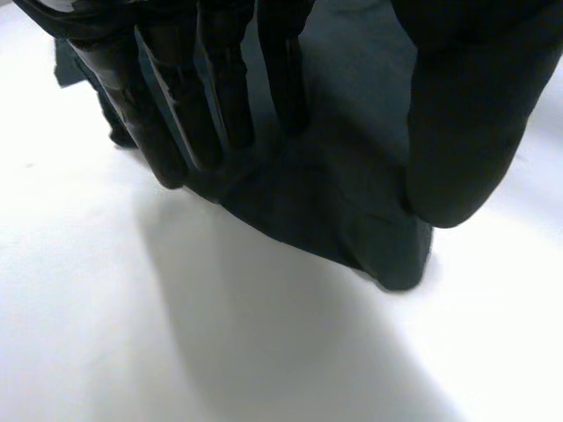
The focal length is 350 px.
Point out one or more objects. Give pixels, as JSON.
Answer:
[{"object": "shorts", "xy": [325, 202]}]

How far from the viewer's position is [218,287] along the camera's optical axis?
250mm

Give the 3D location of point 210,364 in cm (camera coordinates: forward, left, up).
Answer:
(22.3, 4.6, -9.8)

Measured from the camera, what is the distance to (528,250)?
25.5 centimetres

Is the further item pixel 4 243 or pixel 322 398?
pixel 4 243

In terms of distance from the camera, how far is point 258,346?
0.745 feet

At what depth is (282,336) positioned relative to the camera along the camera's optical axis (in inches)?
9.06

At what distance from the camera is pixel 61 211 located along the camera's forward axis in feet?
0.954

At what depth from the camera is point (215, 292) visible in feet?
0.814

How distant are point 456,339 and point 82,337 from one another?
251mm

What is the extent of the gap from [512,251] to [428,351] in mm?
103

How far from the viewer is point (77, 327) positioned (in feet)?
0.781

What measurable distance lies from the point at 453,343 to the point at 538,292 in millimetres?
75

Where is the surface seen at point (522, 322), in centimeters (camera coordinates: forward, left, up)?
(22.8, -16.1, -7.2)

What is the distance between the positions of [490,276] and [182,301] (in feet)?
0.723

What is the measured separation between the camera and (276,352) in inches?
8.85
